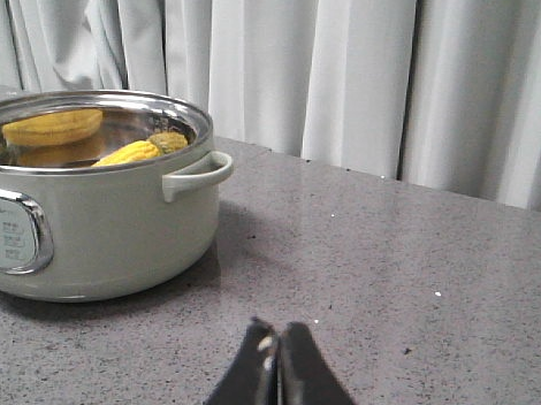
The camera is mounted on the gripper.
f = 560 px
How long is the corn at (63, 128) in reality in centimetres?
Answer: 9.9 centimeters
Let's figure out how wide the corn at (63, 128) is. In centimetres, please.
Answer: 3.2 centimeters
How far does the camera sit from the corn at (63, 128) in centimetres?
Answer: 60.6 centimeters
